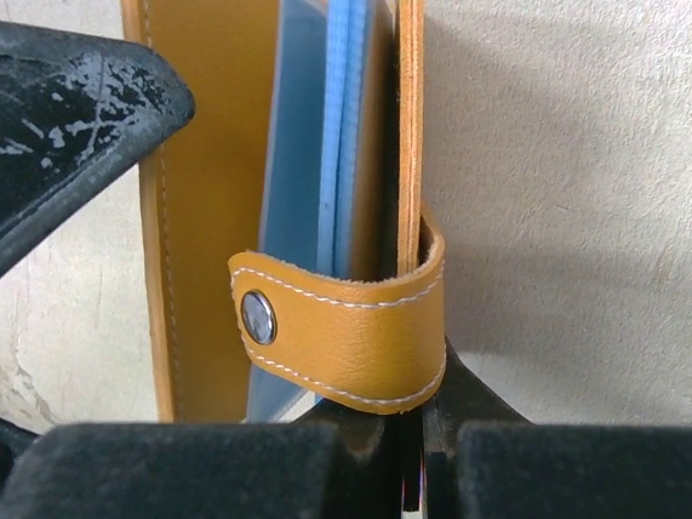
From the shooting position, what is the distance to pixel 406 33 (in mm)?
78

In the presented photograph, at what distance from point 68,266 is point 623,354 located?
0.229 meters

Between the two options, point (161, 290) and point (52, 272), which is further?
point (52, 272)

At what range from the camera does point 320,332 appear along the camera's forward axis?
7.9cm

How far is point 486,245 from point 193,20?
89 millimetres

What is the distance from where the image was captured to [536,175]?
13.4cm

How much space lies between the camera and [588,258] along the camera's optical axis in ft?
0.431

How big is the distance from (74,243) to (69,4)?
3.69 inches

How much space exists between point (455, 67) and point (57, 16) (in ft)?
0.515

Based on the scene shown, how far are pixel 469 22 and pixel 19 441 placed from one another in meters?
0.316

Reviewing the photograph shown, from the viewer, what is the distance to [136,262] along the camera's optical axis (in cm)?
22.5

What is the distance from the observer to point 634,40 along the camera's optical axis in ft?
0.377

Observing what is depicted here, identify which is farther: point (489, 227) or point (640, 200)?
point (489, 227)

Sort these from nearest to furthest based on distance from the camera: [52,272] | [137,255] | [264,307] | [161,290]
[264,307] → [161,290] → [137,255] → [52,272]

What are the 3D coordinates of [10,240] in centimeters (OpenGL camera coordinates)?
(-5.1, 0.3, -8.7)

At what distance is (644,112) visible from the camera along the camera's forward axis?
117 mm

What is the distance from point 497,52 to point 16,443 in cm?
32.1

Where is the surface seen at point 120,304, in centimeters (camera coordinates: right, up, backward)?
(-9.5, -2.0, -23.8)

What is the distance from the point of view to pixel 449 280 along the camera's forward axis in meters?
0.154

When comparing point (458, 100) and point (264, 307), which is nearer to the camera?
point (264, 307)

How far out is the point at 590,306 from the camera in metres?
0.134

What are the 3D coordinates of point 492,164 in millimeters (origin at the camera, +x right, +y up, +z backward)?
(40, 26, -139)

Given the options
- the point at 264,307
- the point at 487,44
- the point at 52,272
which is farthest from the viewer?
the point at 52,272
